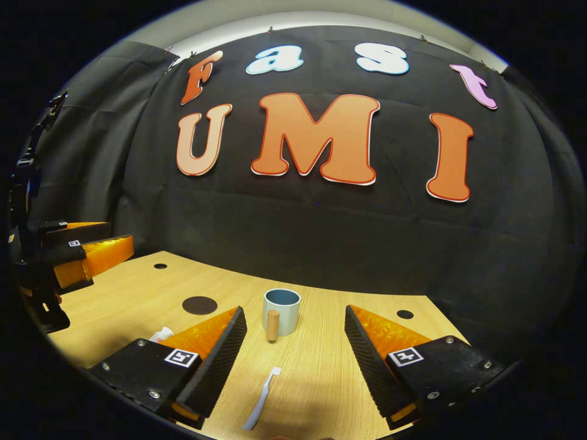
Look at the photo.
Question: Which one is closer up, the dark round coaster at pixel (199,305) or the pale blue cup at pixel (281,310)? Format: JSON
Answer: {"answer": "pale blue cup"}

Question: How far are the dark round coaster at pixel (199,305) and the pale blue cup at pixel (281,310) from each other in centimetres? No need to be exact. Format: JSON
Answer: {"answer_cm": 24}

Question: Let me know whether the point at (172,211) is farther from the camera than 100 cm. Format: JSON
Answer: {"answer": false}

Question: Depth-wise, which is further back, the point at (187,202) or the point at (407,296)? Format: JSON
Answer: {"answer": "point at (187,202)"}

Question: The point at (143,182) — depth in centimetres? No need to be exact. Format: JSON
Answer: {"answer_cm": 70}

